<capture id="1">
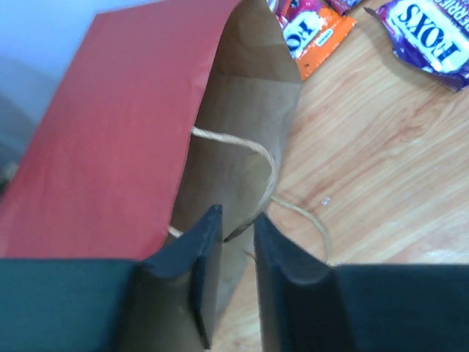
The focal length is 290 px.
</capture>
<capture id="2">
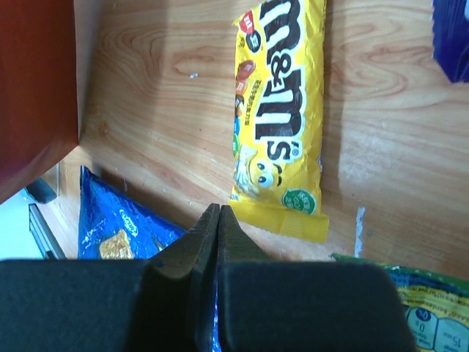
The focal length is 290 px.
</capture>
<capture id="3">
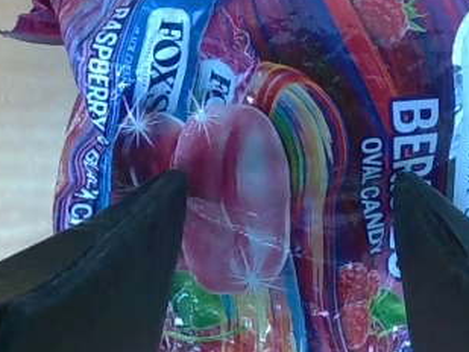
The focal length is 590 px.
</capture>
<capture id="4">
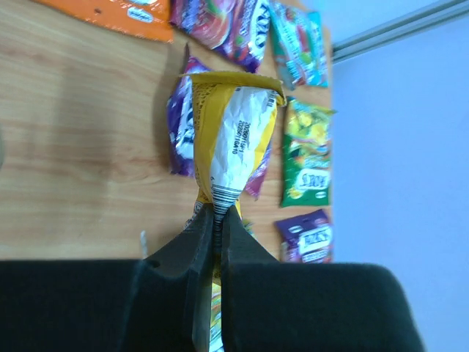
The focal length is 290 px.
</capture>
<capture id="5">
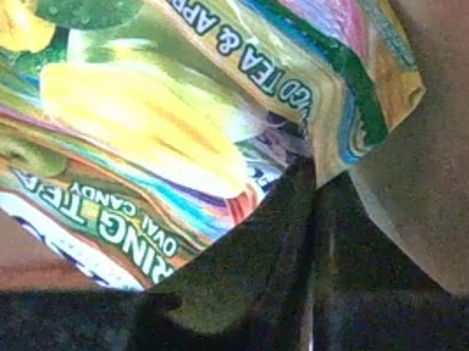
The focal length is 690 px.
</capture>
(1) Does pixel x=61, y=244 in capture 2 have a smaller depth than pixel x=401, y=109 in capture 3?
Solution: No.
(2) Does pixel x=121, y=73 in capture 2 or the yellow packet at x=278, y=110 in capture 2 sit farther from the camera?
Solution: Pixel x=121, y=73 in capture 2.
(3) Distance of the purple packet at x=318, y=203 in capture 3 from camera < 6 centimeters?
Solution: No.
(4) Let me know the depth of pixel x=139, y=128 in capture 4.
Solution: Approx. 27.7 centimeters.
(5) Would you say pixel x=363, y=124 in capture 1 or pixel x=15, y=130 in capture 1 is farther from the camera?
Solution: Pixel x=15, y=130 in capture 1.
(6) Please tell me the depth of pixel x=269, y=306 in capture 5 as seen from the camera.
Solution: Approx. 7.8 centimeters.
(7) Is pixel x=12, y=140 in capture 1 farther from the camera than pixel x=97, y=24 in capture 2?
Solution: Yes.
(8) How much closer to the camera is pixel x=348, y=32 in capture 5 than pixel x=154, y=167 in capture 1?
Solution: 8.4 centimeters.
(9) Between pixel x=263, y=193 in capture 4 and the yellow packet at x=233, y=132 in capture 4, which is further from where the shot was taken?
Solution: Pixel x=263, y=193 in capture 4.
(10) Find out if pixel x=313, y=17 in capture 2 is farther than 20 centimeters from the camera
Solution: No.
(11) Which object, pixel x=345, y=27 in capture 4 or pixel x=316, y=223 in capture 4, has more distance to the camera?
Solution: Pixel x=345, y=27 in capture 4.
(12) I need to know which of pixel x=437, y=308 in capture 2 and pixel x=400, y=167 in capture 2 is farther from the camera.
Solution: Pixel x=400, y=167 in capture 2.
